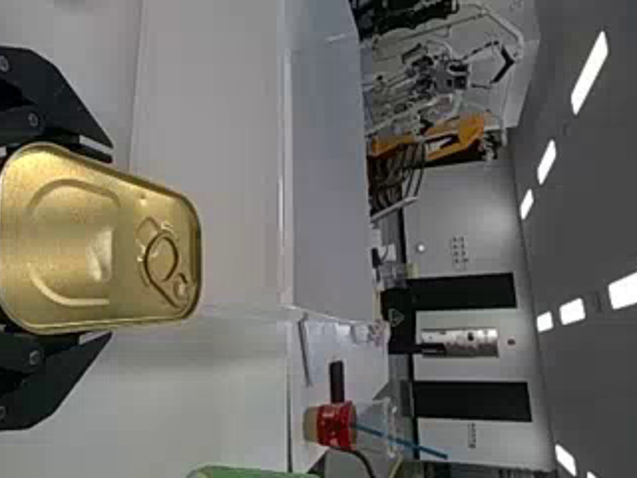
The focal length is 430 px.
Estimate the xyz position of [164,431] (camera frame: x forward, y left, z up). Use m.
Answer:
(0.238, 0.087, -0.108)

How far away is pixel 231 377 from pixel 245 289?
0.514 feet

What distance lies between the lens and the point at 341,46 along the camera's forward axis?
0.501 m

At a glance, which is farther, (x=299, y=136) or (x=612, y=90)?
(x=612, y=90)

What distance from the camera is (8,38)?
0.163m

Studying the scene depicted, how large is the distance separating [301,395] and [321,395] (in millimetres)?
124

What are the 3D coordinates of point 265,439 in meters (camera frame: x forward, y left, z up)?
(0.370, 0.046, -0.173)

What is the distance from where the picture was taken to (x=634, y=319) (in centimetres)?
418.7

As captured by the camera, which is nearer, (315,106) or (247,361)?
(247,361)

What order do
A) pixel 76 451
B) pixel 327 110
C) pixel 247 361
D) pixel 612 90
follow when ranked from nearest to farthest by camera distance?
pixel 76 451
pixel 247 361
pixel 327 110
pixel 612 90

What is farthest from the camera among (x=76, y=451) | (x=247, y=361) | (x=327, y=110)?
(x=327, y=110)

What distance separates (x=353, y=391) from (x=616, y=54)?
457.5 cm

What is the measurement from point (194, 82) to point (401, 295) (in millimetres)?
1619

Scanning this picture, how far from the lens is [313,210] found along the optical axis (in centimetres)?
47.3

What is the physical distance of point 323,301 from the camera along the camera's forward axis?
44.8 centimetres

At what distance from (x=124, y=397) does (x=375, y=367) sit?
1.385 metres

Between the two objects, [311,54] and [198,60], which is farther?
[311,54]

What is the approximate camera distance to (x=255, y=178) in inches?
7.85

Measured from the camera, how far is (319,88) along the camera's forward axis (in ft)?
1.641

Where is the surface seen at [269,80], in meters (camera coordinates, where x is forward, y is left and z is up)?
(0.209, 0.024, 0.077)

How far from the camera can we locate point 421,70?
3800 mm

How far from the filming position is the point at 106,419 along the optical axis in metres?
0.197

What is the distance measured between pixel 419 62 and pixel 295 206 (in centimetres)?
374.8
